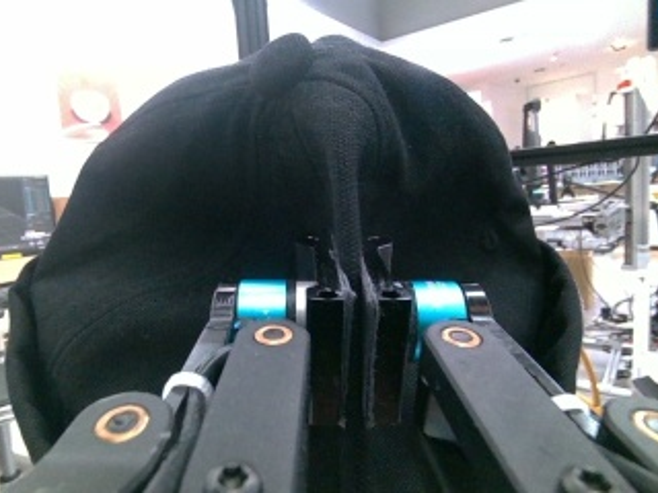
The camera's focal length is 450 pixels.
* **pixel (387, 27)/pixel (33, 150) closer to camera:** Pixel (33, 150).
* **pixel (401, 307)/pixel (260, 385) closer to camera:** Pixel (260, 385).
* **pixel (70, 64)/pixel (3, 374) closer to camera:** Pixel (3, 374).
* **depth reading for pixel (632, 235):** 2.08 m.
